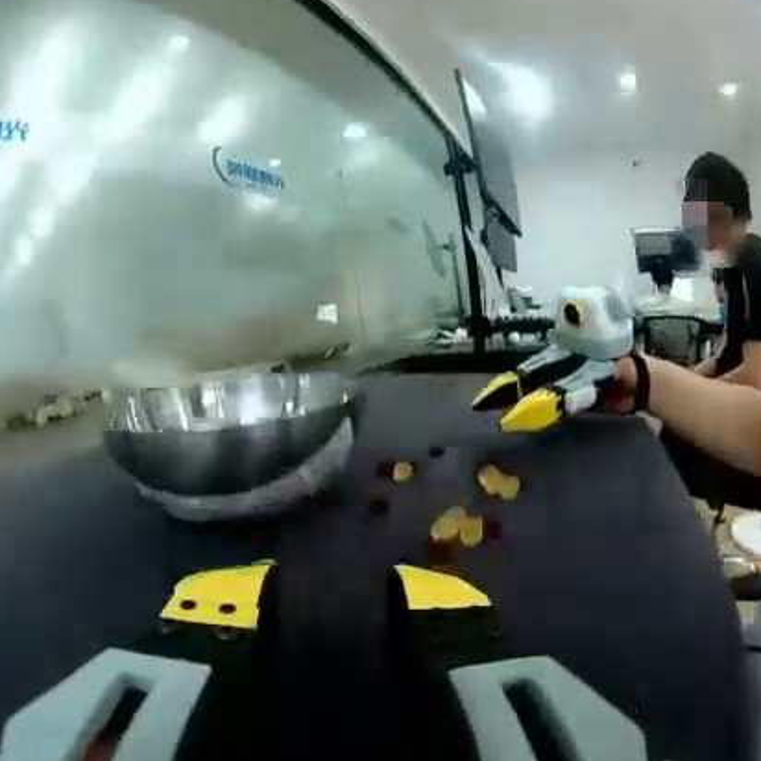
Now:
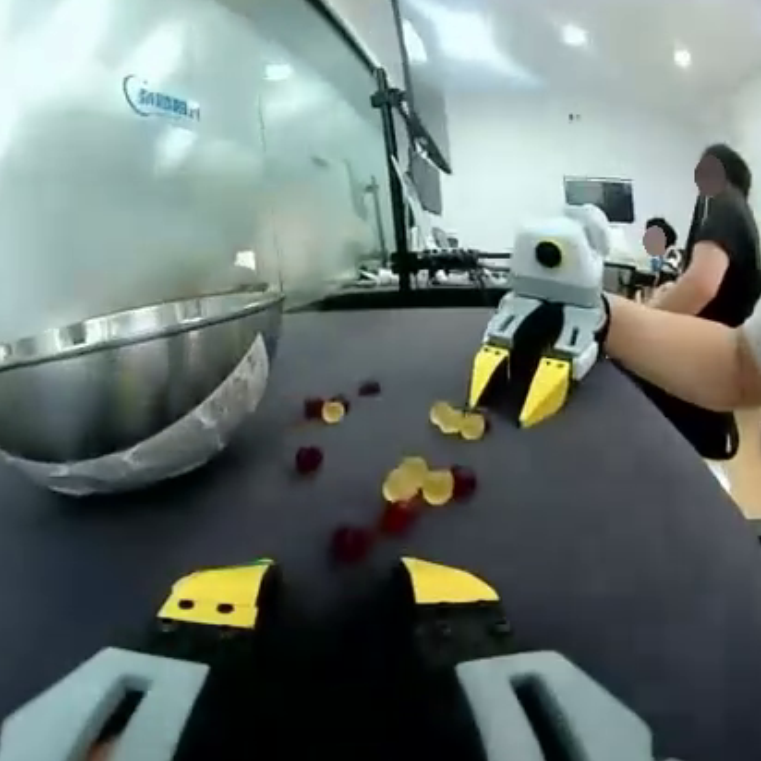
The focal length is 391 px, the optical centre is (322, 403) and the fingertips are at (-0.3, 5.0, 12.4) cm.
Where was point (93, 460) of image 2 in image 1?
[215, 498]
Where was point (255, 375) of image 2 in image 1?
[344, 445]
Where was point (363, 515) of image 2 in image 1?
[416, 552]
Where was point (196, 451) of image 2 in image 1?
[294, 496]
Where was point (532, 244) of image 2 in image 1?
[563, 305]
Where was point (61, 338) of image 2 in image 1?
[181, 398]
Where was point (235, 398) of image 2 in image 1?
[328, 460]
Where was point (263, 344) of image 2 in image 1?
[348, 421]
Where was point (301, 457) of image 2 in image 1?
[373, 503]
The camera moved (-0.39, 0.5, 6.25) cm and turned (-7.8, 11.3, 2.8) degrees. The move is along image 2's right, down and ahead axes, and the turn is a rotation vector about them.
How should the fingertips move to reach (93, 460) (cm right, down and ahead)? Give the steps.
Same point in image 1: (215, 498)
Lens distortion: too large to triangulate
Estimated depth: about 13.9 cm
Right of the camera: about -9.4 cm
Down from the camera: about 2.3 cm
From the fingertips = (right, down, depth) - fingertips = (-9.4, 2.3, 13.9) - (-0.3, 5.0, 12.4) = (-9.1, -2.7, 1.5) cm
Between the fingers? no
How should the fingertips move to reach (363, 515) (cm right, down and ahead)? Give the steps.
Same point in image 1: (416, 552)
Lens distortion: too large to triangulate
Estimated depth: about 15.8 cm
Right of the camera = (x - centre x) * depth / focal length = (363 - 322) * 15.8 / 391 = 1.7 cm
Down from the camera = (y - centre y) * depth / focal length = (515 - 403) * 15.8 / 391 = 4.5 cm
From the fingertips = (right, down, depth) - fingertips = (1.7, 4.5, 15.8) - (-0.3, 5.0, 12.4) = (2.0, -0.5, 3.4) cm
Between the fingers? no
